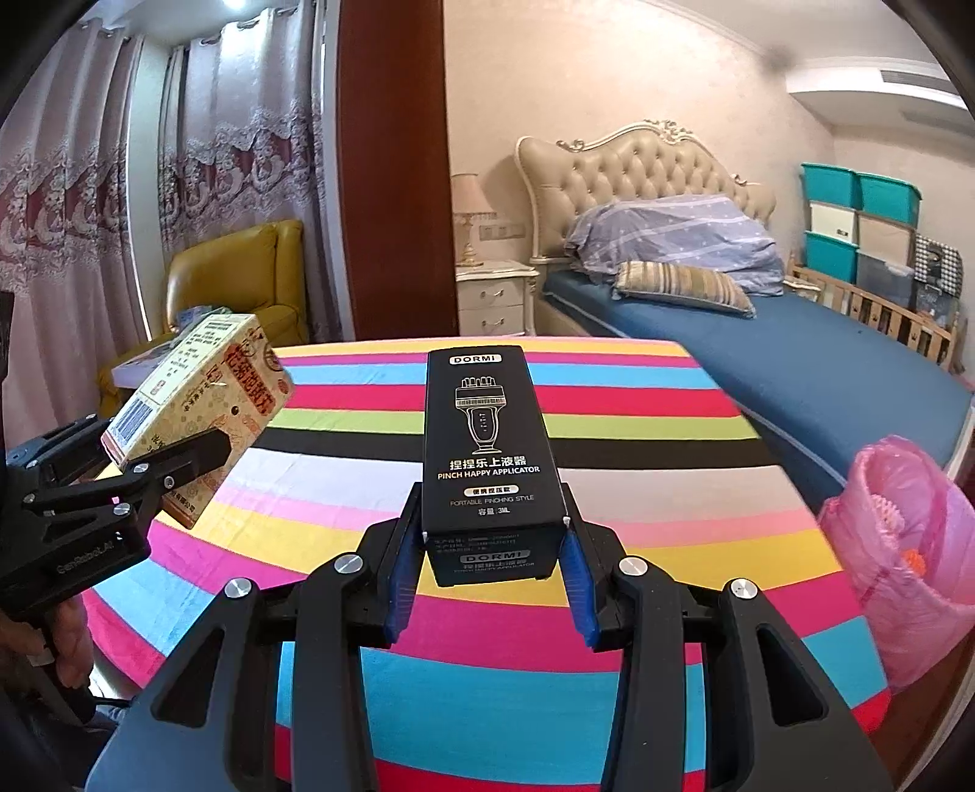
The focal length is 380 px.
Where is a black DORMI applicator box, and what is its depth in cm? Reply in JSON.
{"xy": [492, 490], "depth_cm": 9.4}
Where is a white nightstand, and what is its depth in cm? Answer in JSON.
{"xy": [495, 292], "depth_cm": 173.8}
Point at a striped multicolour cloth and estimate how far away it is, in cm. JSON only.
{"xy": [489, 697], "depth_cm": 14.5}
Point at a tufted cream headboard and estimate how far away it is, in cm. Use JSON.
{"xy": [648, 158], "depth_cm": 176.5}
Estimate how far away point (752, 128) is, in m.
1.799
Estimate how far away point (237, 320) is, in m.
0.141
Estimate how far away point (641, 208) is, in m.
1.526
